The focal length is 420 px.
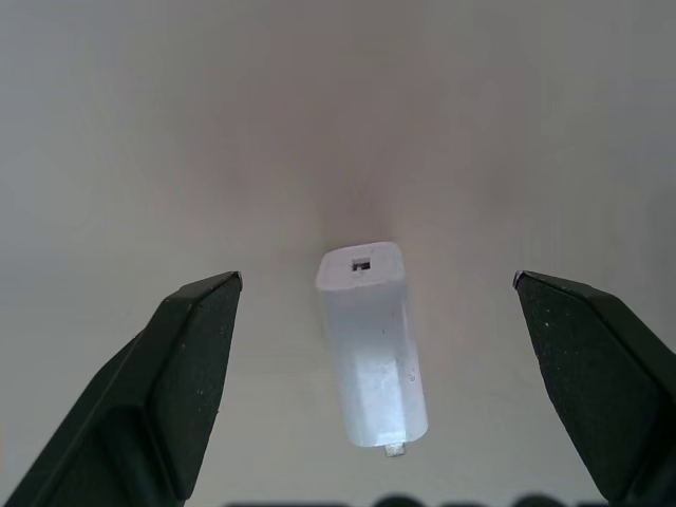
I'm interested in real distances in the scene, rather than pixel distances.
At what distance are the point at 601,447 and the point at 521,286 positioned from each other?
0.129 ft

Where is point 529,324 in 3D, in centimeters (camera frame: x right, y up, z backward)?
(4.5, -1.6, -9.7)

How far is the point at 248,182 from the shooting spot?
0.412 feet

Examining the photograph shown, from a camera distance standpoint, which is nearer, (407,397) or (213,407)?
(213,407)

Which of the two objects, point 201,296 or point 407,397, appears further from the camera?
point 407,397

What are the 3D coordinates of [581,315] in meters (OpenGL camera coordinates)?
(0.045, -0.011, -0.076)

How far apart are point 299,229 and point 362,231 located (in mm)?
20

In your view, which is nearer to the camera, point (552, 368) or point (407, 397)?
point (552, 368)

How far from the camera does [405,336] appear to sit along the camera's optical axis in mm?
111

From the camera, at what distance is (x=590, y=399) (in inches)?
2.91

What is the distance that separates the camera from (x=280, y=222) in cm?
12.9

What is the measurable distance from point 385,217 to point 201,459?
0.081 m

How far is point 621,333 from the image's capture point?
0.221 ft

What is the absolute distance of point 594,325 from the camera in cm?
7.2

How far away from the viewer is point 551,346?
0.286 ft

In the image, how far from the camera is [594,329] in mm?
72

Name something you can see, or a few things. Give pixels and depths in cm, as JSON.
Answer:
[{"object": "white charger", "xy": [372, 350], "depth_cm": 11.2}]
